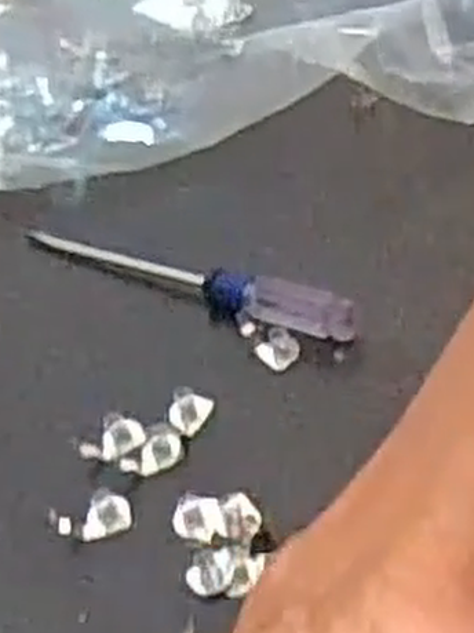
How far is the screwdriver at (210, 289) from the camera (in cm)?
35.5
